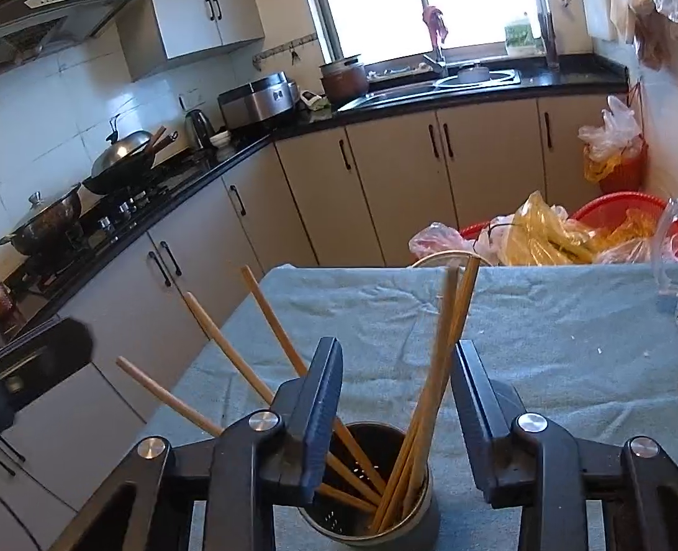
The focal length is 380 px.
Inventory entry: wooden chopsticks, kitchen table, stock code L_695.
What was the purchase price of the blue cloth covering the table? The photo cannot tell.
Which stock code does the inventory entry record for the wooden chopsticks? The recorded stock code is L_695.
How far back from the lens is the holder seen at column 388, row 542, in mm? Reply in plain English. That's 180 mm.
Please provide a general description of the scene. The photo shows a kitchen with pale cabinets, a dark countertop, a stove along the left side and a sink beneath a bright window. In the foreground, a gripper is positioned over a table with a blue cloth, where wooden chopsticks stand in a dark container. Plastic bags and red baskets are visible behind the table.
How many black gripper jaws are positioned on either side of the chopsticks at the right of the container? There are two black gripper jaws.
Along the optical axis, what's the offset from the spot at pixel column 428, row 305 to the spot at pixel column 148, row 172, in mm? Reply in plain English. 828 mm behind.
